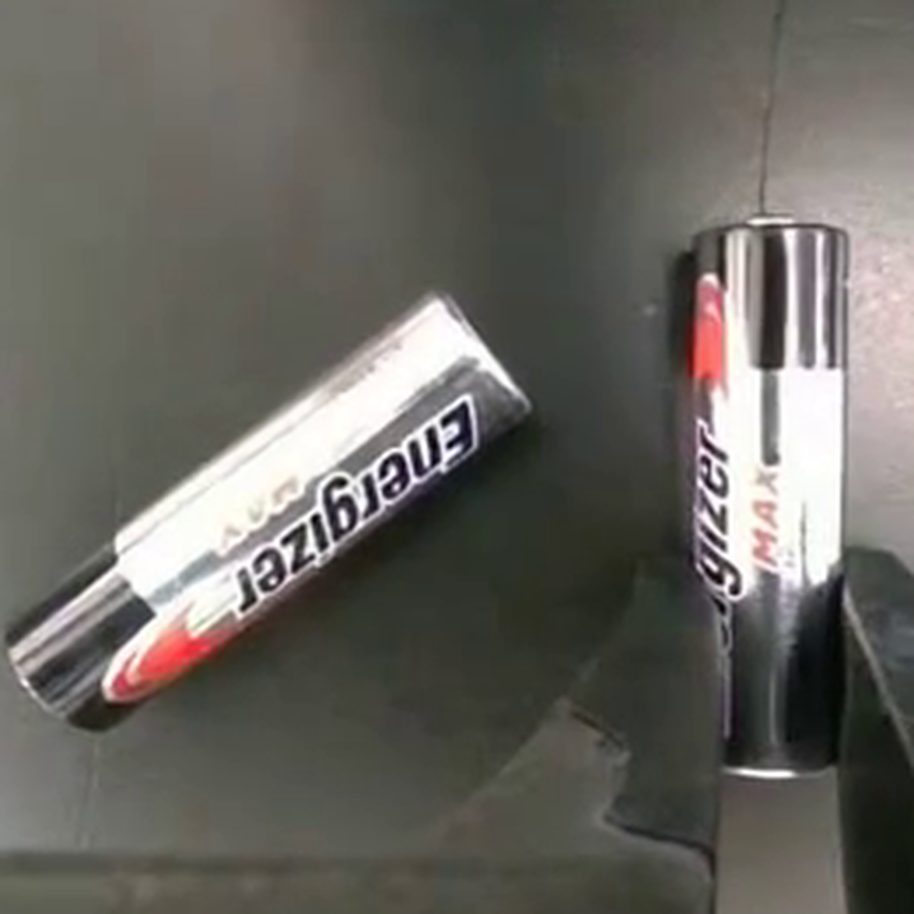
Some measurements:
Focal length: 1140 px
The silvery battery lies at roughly 4 in from the camera.
